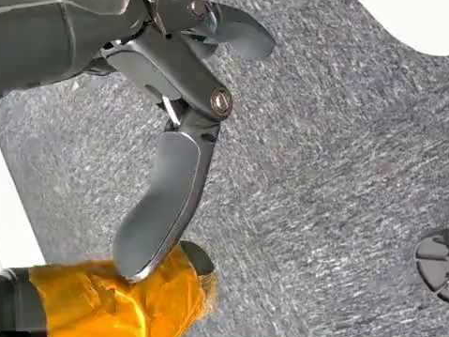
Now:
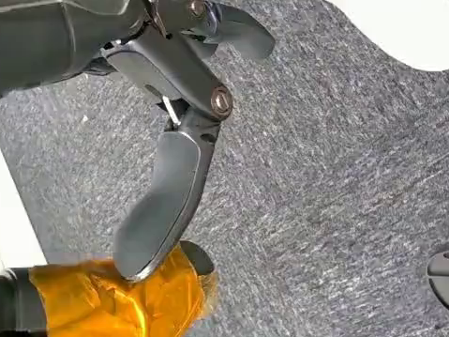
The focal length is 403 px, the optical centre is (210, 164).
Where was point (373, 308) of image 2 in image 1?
[359, 287]
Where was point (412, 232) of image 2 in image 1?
[403, 215]
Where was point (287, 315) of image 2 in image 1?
[273, 291]
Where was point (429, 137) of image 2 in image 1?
[427, 122]
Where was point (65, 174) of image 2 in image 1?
[53, 141]
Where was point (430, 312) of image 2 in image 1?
[415, 293]
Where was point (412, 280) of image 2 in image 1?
[400, 262]
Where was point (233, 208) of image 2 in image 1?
[225, 184]
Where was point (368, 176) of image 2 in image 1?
[364, 158]
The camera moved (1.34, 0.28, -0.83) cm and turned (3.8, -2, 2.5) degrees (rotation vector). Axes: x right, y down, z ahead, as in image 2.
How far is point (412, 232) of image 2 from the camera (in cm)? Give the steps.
Same point in image 1: (403, 215)
Lens distortion: small
With the camera's turn undone = (403, 215) rotated by (-3.8, 2, -2.5) degrees = (425, 235)
Shift in x = 425 - 412 = 13 px
Pixels from centre = 425 - 210 = 215 px
Depth = (focal length * move right - pixels from centre * move ahead) / shift = (403 * 1.34 - 215 * (-0.83)) / 13 = (540.02 - (-178.45)) / 13 = 718.47 / 13 = 55.3 cm
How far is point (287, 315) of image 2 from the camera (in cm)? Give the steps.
Same point in image 1: (273, 291)
Lens distortion: small
With the camera's turn undone = (273, 291) rotated by (-3.8, 2, -2.5) degrees = (295, 319)
Shift in x = 295 - 287 = 8 px, too small to triangulate
Depth by eye ~ 70.4 cm
